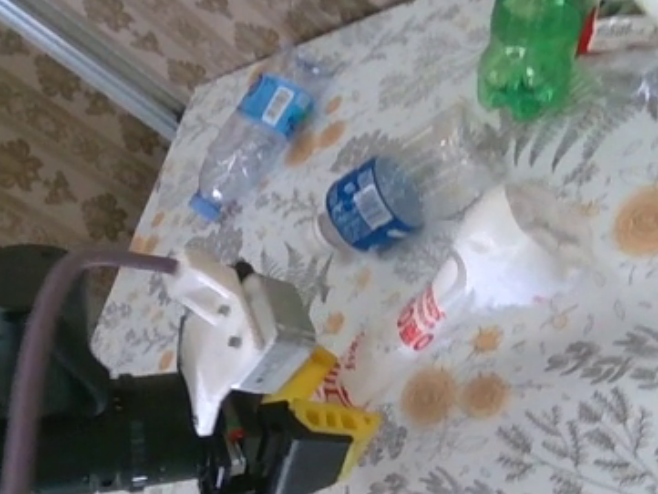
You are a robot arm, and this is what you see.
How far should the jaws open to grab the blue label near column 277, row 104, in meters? Something like 0.05 meters.
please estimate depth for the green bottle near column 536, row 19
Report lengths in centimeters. It's 48 centimeters away.
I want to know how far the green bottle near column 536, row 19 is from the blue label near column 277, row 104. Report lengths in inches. Approximately 11 inches.
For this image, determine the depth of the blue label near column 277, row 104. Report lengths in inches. Roughly 28 inches.
